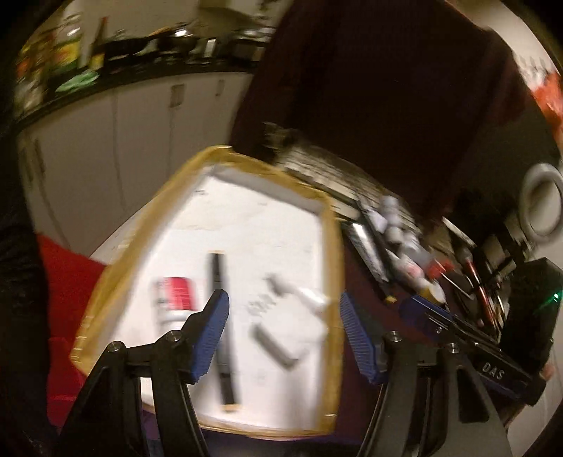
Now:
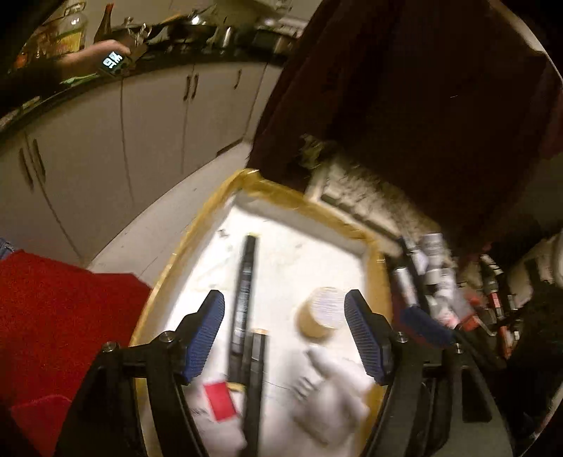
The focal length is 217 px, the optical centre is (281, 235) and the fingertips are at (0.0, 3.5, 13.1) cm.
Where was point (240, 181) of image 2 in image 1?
[213, 153]
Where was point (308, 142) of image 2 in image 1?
[272, 128]
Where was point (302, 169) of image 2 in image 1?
[267, 149]
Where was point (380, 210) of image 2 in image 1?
[338, 181]
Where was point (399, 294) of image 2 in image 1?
[359, 247]
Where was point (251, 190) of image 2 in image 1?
[223, 161]
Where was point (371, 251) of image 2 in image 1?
[328, 208]
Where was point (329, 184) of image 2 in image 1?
[292, 161]
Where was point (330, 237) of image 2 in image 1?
[289, 197]
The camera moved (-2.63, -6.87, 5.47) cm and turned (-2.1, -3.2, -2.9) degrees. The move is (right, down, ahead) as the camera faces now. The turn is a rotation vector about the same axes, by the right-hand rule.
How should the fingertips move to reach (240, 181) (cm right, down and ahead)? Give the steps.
Same point in image 1: (213, 153)
Lens distortion: too large to triangulate
Depth by eye ≈ 23.4 cm
Right of the camera ≈ -4.6 cm
Down from the camera ≈ -6.0 cm
Offset = (right, down, depth) - fingertips = (-4.6, -6.0, 23.4) - (0.0, 3.5, 13.1) = (-4.6, -9.5, 10.3) cm
Would the fingertips close on that exact spot? no
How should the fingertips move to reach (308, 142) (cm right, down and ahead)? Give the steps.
Same point in image 1: (272, 128)
Lens distortion: too large to triangulate
Depth by eye ≈ 32.2 cm
Right of the camera ≈ 4.3 cm
Down from the camera ≈ -14.9 cm
Offset = (right, down, depth) - fingertips = (4.3, -14.9, 32.2) - (0.0, 3.5, 13.1) = (4.3, -18.4, 19.1) cm
Would the fingertips close on that exact spot? no
